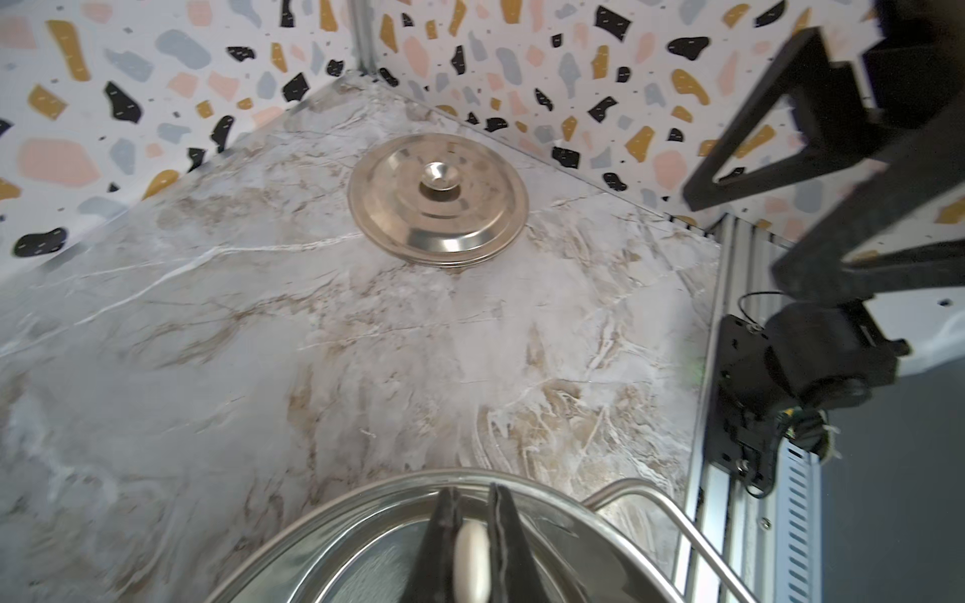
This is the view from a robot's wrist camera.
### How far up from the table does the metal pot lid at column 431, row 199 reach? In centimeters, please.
It stands 2.8 cm high.

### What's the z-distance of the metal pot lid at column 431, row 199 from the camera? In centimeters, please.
I'd say 47.5 cm.

